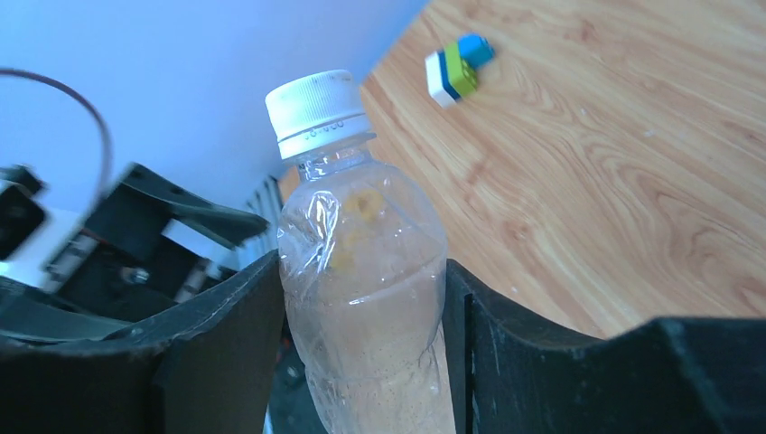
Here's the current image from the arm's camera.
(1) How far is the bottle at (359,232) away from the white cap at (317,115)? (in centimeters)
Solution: 3.7
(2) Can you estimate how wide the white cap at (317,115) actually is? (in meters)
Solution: 0.029
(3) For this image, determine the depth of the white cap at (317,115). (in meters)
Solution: 0.116
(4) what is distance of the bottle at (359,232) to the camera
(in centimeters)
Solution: 11.6
